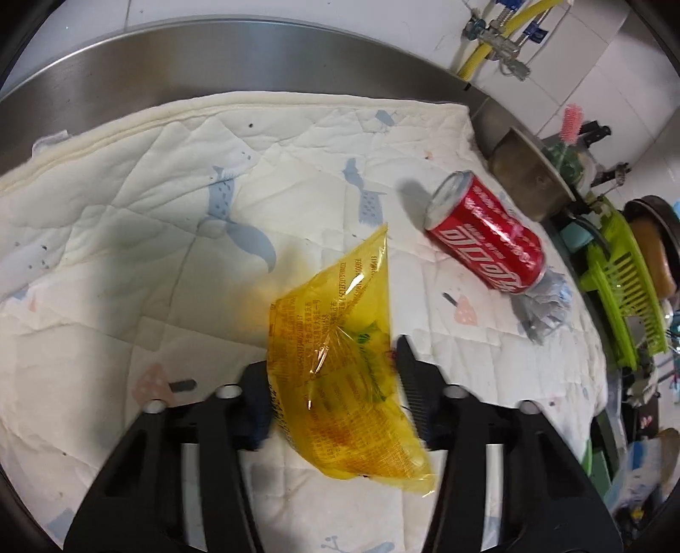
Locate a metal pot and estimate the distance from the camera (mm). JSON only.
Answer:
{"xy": [527, 170], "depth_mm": 331}

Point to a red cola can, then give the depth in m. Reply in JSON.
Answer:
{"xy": [489, 238], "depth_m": 0.177}

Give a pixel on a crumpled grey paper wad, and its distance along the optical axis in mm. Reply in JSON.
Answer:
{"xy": [544, 306], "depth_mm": 182}

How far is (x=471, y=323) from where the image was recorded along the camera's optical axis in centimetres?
18.6

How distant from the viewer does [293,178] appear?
181mm

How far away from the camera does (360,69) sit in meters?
0.17

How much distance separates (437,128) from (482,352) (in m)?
0.32

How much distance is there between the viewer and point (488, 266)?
193 mm

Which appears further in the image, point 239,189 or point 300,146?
point 300,146

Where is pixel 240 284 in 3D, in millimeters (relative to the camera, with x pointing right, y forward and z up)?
(-54, 133, -5)

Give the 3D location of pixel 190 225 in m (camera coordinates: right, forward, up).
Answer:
(-0.089, 0.134, 0.029)

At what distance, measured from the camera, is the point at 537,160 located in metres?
0.31

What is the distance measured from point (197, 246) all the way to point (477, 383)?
0.20m

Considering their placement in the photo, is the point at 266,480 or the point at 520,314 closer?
the point at 266,480

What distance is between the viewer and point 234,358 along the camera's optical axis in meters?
0.11

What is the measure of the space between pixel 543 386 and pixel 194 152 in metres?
0.34

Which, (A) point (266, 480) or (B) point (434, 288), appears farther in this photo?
(B) point (434, 288)

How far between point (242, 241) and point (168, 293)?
53 millimetres

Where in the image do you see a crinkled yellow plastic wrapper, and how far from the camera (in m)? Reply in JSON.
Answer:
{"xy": [340, 340], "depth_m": 0.094}

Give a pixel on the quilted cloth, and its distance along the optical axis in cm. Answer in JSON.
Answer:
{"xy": [128, 221], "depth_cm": 10.5}

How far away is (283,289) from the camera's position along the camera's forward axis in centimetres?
14.1

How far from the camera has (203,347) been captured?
109 millimetres

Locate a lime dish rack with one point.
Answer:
(616, 289)
